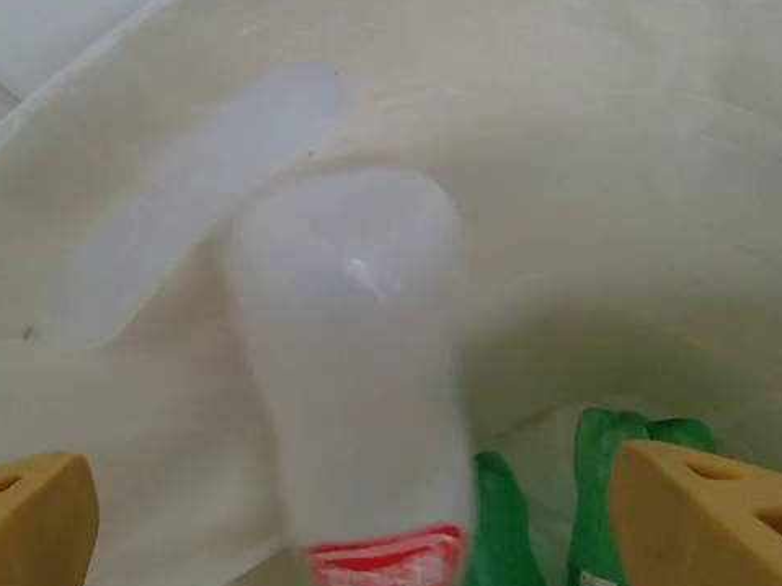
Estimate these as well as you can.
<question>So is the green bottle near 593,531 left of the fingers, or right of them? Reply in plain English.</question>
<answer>right</answer>
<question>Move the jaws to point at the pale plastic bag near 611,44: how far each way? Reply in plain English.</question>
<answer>Move the gripper 2.3 in right and 1.9 in up.</answer>
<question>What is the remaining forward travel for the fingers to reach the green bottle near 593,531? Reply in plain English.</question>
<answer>The green bottle near 593,531: 4.7 in.</answer>
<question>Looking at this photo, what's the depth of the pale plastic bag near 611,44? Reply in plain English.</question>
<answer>5.5 in, roughly.</answer>
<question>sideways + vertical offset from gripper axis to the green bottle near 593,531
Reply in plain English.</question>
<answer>The sideways and vertical offset from the gripper's axis to the green bottle near 593,531 is 4.2 in right and 6.2 in down.</answer>
